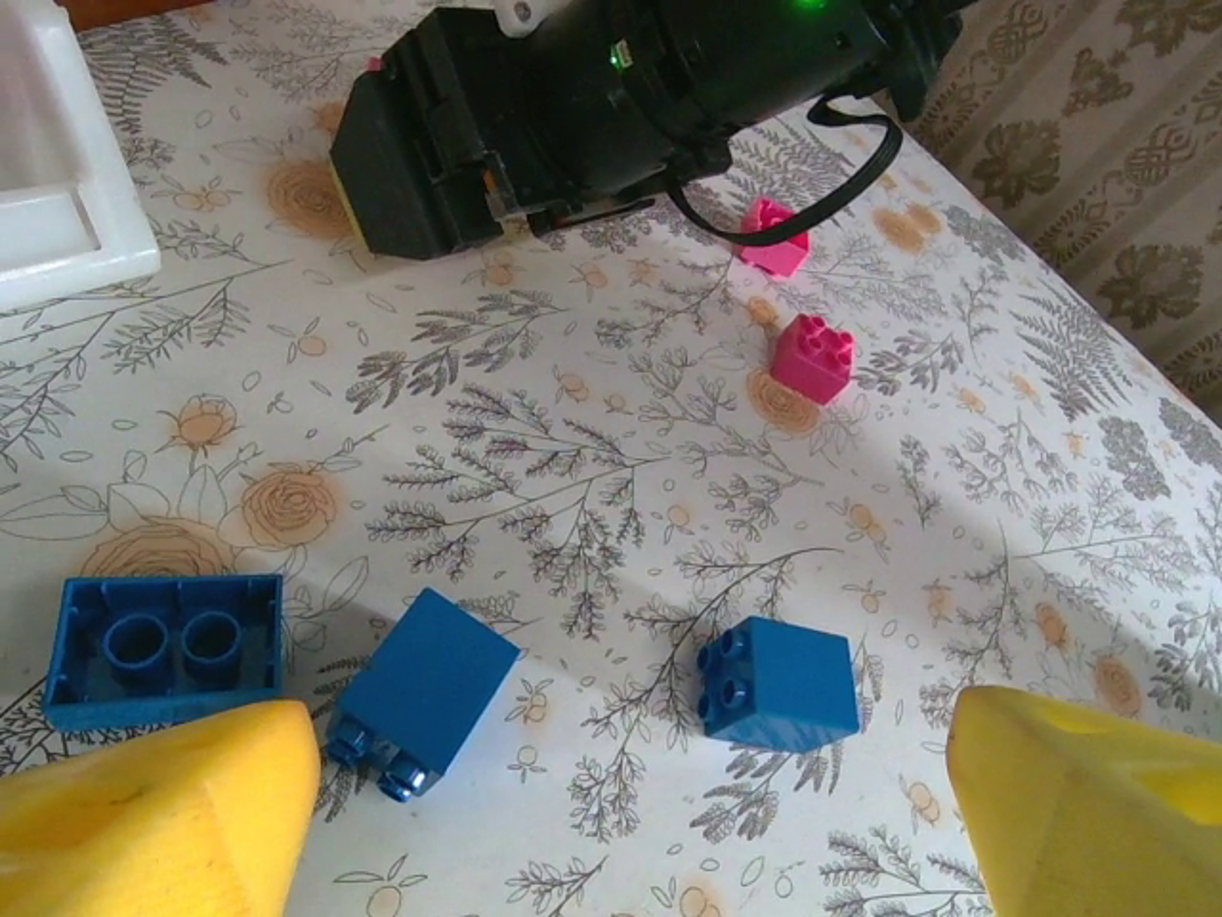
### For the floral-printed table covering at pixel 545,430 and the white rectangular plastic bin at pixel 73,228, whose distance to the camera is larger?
The floral-printed table covering.

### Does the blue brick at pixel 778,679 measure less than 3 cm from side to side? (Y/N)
N.

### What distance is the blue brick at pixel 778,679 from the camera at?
22.9 cm.

